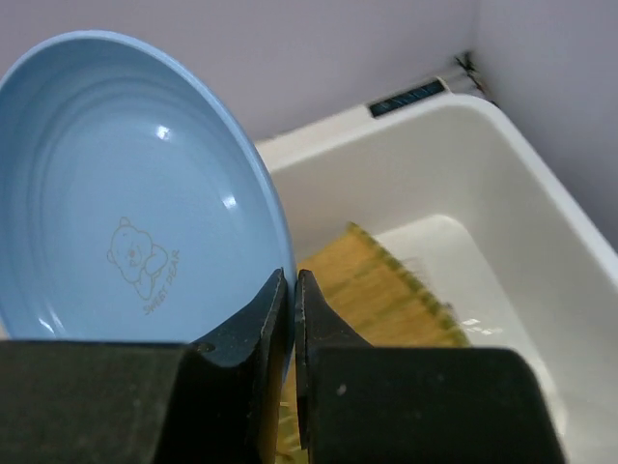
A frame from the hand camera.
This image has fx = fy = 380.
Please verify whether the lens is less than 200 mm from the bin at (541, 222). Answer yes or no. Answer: No.
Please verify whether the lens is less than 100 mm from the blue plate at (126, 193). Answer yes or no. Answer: No.
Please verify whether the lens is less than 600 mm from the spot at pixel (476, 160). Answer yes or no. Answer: Yes.
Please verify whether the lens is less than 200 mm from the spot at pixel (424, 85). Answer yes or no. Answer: No.
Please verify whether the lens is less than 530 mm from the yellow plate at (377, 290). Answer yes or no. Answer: Yes.
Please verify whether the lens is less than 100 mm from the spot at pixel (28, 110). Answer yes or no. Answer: No.
